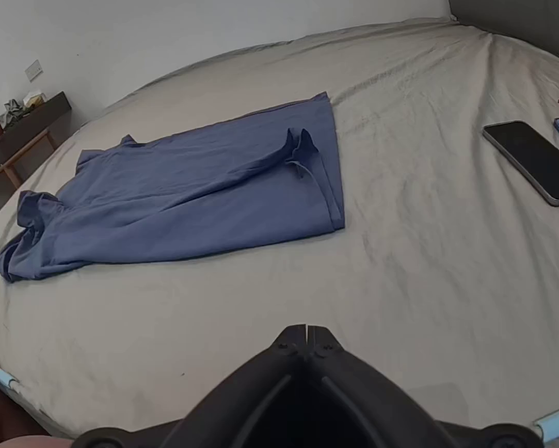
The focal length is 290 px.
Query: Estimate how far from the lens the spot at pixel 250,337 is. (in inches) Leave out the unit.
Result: 8.7
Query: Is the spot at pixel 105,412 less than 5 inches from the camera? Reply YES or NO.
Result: NO
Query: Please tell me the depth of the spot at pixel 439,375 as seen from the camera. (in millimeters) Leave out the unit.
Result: 156
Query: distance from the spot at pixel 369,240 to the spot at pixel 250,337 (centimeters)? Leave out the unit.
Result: 13.2
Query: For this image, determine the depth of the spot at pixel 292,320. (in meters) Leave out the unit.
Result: 0.223
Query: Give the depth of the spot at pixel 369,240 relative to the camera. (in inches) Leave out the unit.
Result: 10.0
